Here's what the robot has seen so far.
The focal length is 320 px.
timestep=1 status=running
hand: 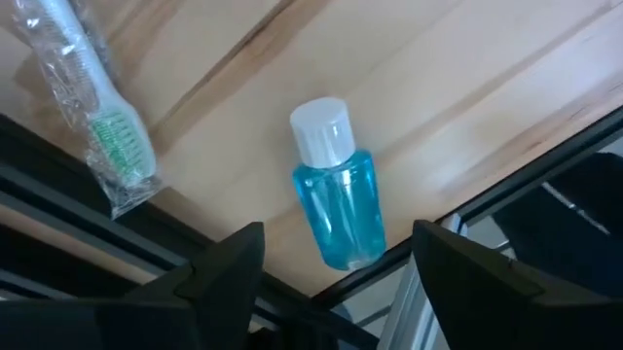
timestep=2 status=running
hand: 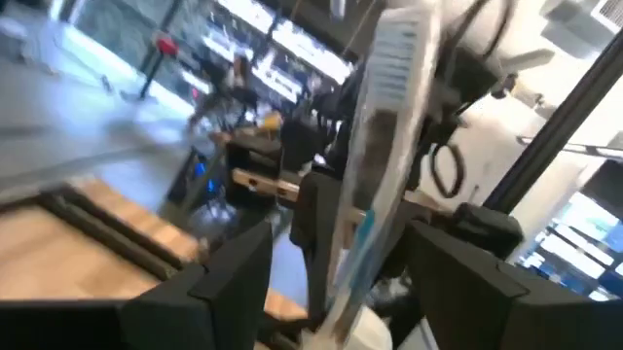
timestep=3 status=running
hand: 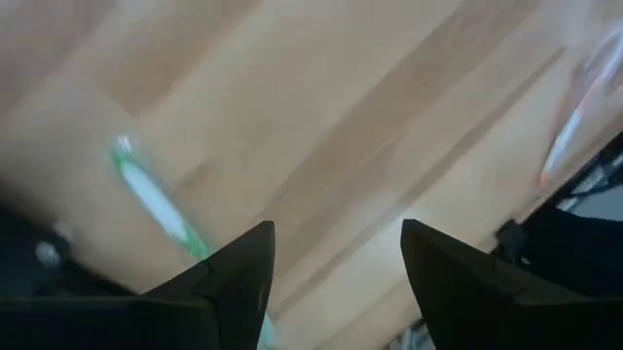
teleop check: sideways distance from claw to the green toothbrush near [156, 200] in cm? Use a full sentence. Seen from the wrist camera, the green toothbrush near [156, 200] is offset from the fingertips by 11.3 cm left.
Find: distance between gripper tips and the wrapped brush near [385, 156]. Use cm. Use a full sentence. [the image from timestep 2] The distance from the fingertips to the wrapped brush near [385, 156] is 3.0 cm.
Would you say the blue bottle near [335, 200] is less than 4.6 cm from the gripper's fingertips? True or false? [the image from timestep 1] true
